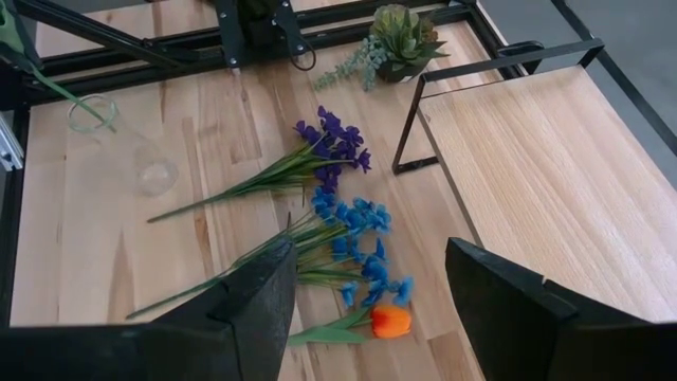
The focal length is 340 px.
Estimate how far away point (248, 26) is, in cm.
50.6
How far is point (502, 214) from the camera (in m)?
0.296
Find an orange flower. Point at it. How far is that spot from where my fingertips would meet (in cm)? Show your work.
Where the fingertips would meet: at (378, 249), depth ≈ 10.9 cm
Orange flower: at (391, 320), depth ≈ 36.9 cm
Forward = object depth − fingertip depth = 36.9 − 10.9 = 26.0 cm
Right of the fingertips ≈ 3.9 cm
Down from the fingertips ≈ 12.1 cm
Distance = √(forward² + right² + down²) = √(26.0² + 3.9² + 12.1²) = 28.9 cm
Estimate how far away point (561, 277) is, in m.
0.273
